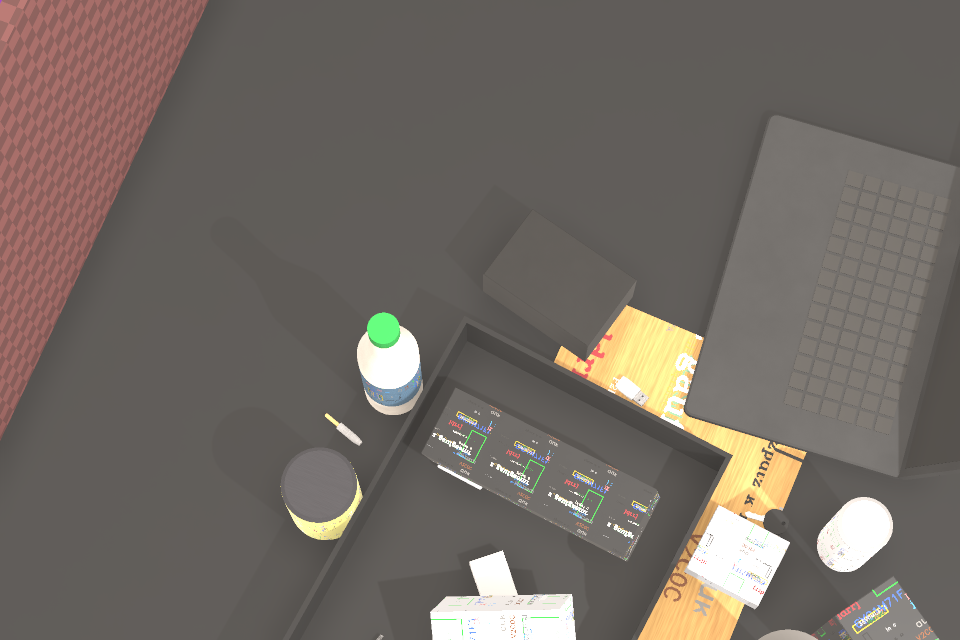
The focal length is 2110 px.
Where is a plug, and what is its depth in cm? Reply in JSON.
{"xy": [345, 430], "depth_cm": 215.0}
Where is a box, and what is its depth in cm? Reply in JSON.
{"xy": [737, 557], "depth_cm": 209.4}
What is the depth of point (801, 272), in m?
2.187
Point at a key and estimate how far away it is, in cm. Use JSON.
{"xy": [772, 520], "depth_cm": 212.7}
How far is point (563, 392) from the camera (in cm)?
216.3
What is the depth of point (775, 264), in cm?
219.0
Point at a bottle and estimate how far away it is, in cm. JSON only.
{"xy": [389, 365], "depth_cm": 200.4}
